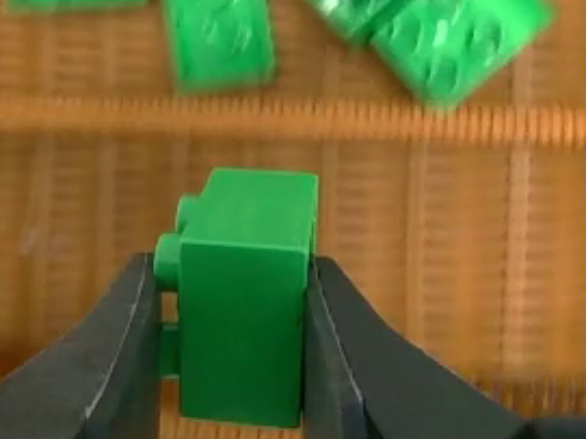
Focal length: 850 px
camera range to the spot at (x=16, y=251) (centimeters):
29.3
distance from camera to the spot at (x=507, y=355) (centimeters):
27.8
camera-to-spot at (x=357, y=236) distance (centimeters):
28.0
